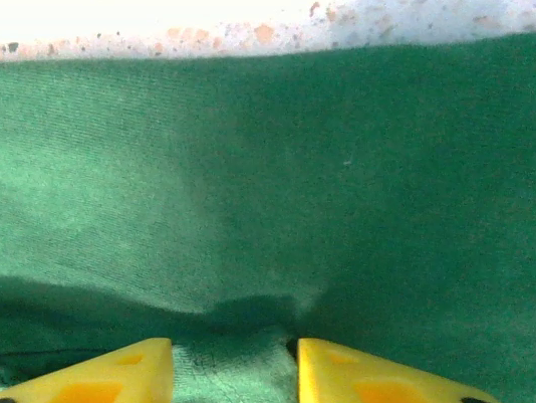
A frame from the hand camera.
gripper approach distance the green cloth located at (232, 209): 0.5 inches
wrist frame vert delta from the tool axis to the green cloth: 1.3 inches up
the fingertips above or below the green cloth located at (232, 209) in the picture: below
